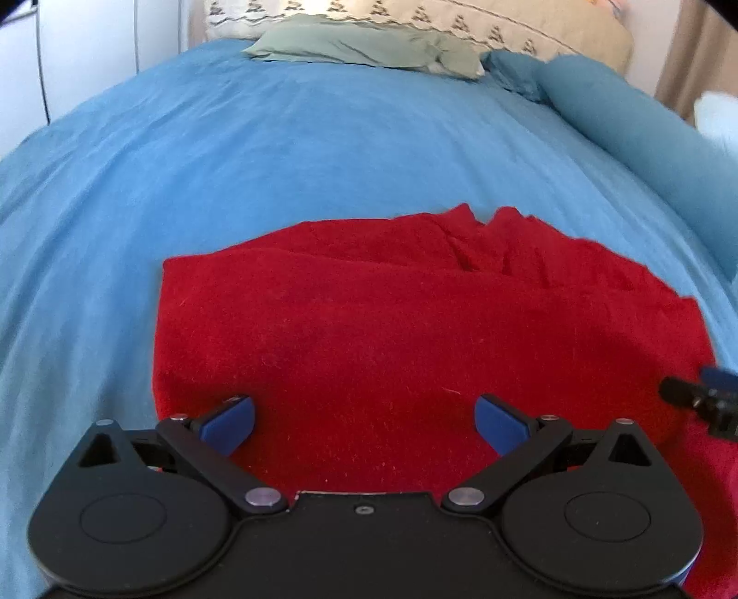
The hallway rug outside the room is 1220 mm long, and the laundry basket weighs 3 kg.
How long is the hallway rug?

The hallway rug is 1220 mm long.

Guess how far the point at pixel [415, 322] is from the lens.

About 6.5 inches.

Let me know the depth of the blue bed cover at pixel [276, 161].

About 11.2 inches.

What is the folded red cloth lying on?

The blue bed cover

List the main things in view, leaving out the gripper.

Bed, blue cover, red cloth, pillows, curtain

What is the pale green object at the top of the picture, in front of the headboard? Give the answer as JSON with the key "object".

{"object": "pillow"}

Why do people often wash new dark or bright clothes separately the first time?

The dye can run and stain other clothes in the wash.

